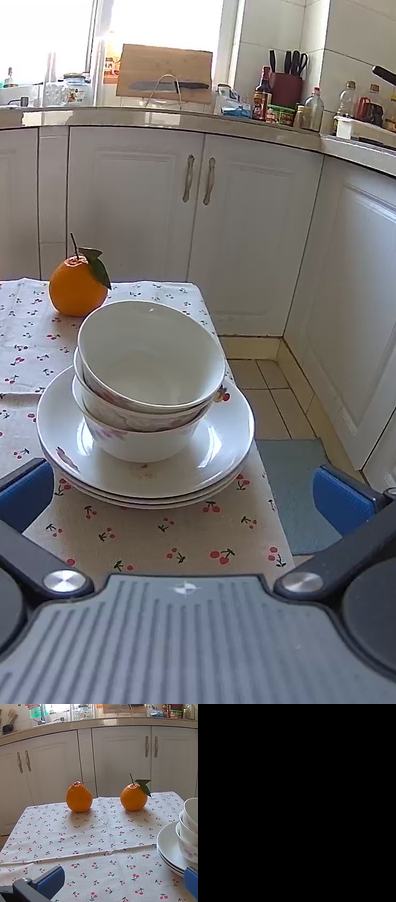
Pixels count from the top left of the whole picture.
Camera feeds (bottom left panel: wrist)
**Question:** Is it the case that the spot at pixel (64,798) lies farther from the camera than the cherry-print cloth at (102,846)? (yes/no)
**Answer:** yes

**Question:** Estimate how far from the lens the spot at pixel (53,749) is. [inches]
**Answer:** 44.1 in

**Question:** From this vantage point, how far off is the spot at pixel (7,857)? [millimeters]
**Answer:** 402 mm

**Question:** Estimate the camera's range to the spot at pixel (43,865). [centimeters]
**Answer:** 37.3 cm

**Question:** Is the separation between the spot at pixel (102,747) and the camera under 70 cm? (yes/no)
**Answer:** no

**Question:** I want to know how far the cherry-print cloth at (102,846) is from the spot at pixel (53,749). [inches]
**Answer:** 34.9 in

